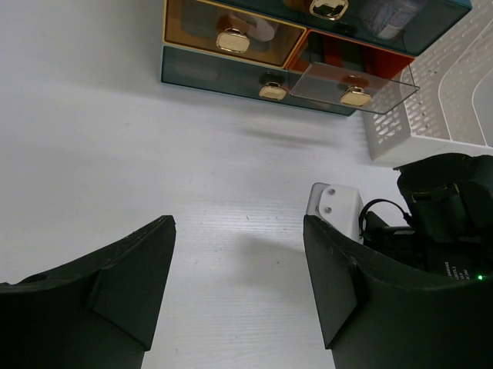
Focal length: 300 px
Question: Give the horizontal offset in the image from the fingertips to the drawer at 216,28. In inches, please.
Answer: Left 1.2in

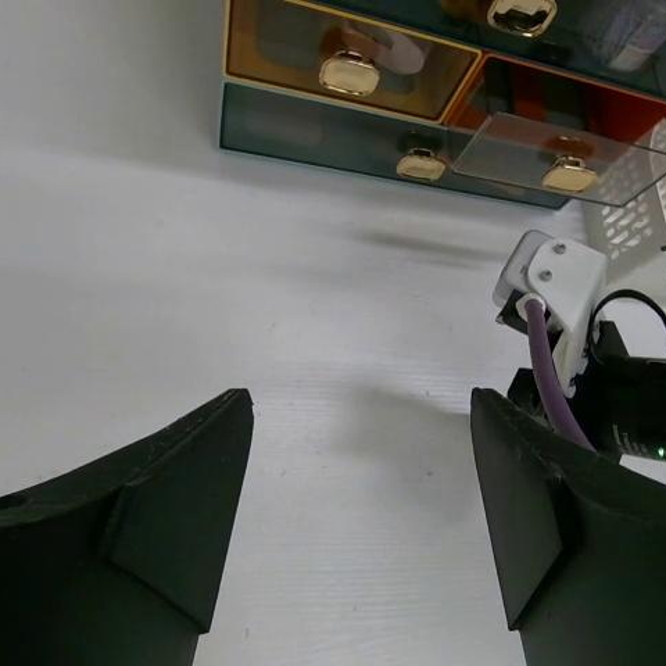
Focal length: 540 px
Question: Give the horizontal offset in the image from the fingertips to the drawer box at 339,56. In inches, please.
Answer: Left 0.7in

